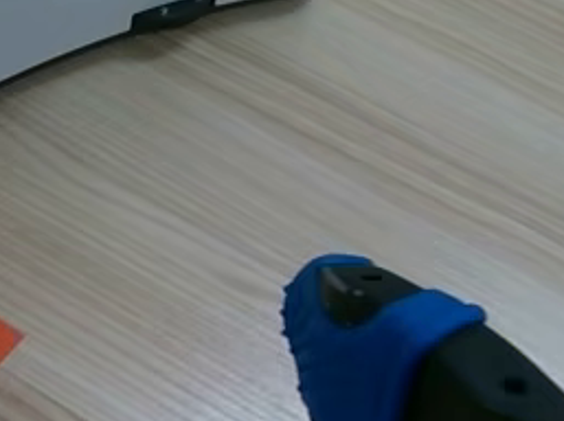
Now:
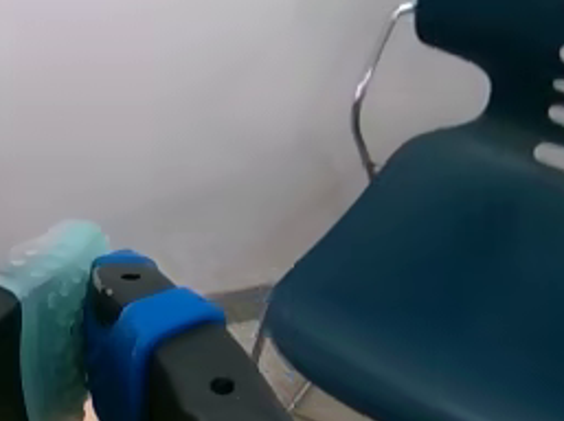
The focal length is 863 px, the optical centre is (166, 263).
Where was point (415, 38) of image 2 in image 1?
out of view
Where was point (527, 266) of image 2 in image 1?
out of view
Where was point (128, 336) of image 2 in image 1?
on the gripper
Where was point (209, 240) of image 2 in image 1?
out of view
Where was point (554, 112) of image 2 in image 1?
out of view
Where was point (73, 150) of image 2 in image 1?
out of view
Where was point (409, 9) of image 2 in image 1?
out of view
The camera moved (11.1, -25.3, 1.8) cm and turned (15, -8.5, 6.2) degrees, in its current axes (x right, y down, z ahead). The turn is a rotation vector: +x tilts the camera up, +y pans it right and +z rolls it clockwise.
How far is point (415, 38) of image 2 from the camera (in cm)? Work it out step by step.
In image 1: out of view, so can't triangulate
Depth ≈ 109.3 cm
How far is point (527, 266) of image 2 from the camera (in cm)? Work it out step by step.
In image 1: out of view, so can't triangulate
Depth ≈ 100.2 cm
